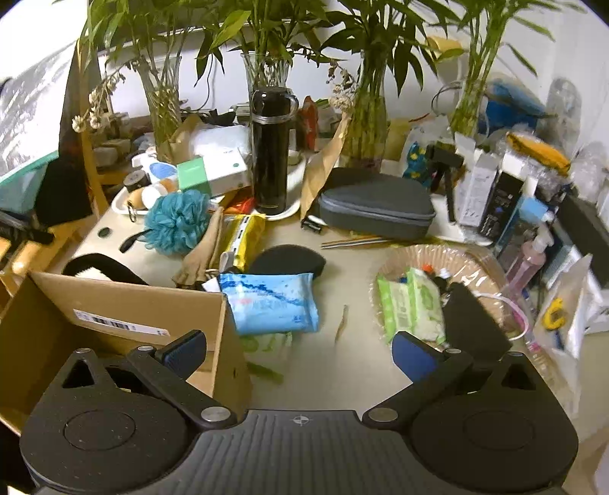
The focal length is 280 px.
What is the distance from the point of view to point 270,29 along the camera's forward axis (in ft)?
1.258

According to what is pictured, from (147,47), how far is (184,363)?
646mm

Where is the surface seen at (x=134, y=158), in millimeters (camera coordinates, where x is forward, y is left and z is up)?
(637, 447, 285)

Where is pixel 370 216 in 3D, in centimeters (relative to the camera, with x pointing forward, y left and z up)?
(45.5, -11.4, 7.9)

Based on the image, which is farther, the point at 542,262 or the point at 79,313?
the point at 542,262

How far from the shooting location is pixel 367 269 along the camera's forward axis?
0.466 meters

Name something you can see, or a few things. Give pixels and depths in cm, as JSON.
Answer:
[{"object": "shallow basket", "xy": [472, 262], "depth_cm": 43.1}, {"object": "blue tissue pack", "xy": [272, 300], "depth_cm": 35.7}, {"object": "tall black flask", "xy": [271, 152], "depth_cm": 45.6}, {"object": "grey zip case", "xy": [375, 207], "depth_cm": 45.2}, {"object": "black sponge", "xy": [289, 259], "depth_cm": 41.4}, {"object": "cardboard box", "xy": [113, 327], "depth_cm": 25.2}]

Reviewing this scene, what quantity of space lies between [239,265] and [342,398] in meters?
0.231

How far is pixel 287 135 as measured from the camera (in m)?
0.446

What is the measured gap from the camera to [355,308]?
41.3 cm

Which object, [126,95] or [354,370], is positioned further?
[126,95]

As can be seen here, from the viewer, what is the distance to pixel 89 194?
673mm

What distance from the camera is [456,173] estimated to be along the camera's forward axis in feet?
1.694

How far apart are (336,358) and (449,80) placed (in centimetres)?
104.3

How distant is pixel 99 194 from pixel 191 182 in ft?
1.753

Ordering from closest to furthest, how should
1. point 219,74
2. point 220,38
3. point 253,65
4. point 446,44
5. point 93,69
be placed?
1. point 220,38
2. point 253,65
3. point 93,69
4. point 446,44
5. point 219,74

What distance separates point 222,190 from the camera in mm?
517

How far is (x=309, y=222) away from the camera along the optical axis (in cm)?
52.0
